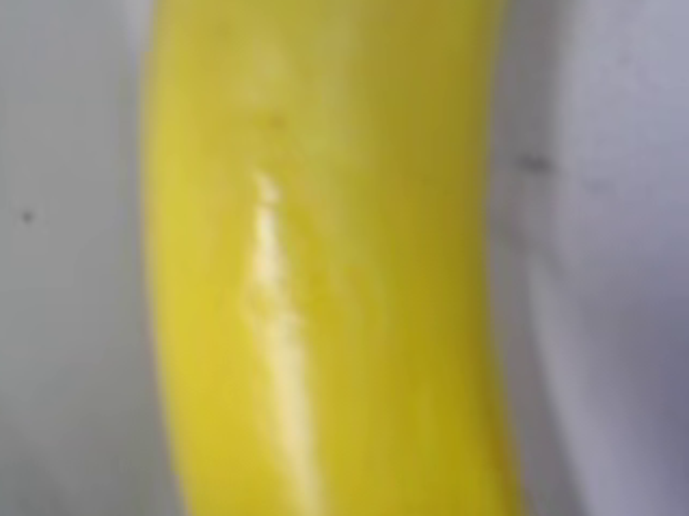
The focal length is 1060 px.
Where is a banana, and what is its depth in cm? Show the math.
Location: (355, 396)
Edge pixels: (176, 461), (505, 428)
Size in the image = √((505 − 176)² + (461 − 428)²) = 331 px
Real size ≈ 3.3 cm
Depth = focal length × real size / size in the image = 1060 × 3.3 / 331 = 10.6 cm
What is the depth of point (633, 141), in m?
0.122
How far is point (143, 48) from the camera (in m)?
0.130
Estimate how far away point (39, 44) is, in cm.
13.1
